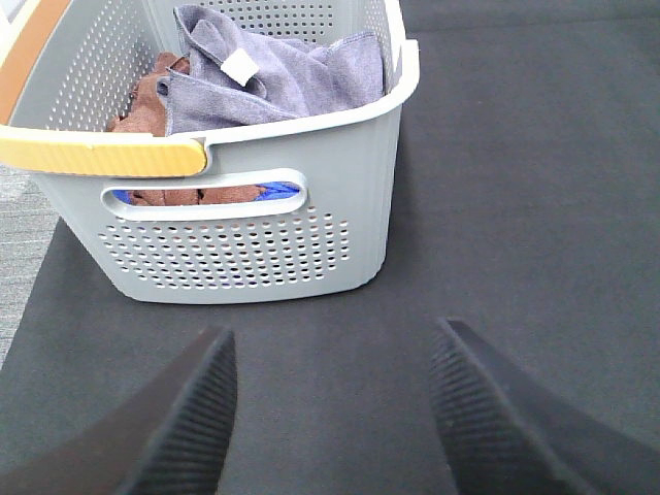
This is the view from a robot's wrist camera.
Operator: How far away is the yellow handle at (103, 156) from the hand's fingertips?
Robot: 0.20 m
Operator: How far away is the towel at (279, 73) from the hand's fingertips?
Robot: 0.39 m
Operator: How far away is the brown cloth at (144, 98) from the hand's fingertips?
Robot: 0.43 m
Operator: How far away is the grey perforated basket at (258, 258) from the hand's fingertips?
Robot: 0.24 m
